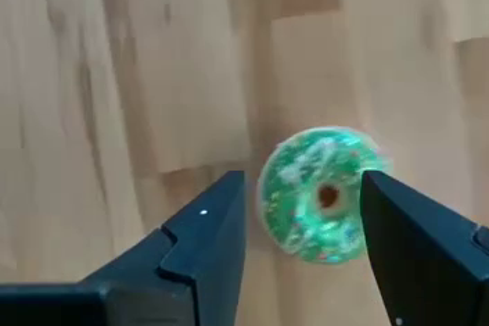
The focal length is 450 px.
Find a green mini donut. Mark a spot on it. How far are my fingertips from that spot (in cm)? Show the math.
Where the fingertips would meet: pixel (310, 188), depth ≈ 10.9 cm
Green mini donut: pixel (317, 164), depth ≈ 15.5 cm
Forward = object depth − fingertip depth = 15.5 − 10.9 = 4.6 cm
Right of the fingertips ≈ 0.7 cm
Down from the fingertips ≈ 0.0 cm
Distance = √(forward² + right² + down²) = √(4.6² + 0.7² + 0.0²) = 4.7 cm
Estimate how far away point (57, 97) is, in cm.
15.9
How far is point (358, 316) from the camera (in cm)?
18.1
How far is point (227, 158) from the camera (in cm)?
17.0
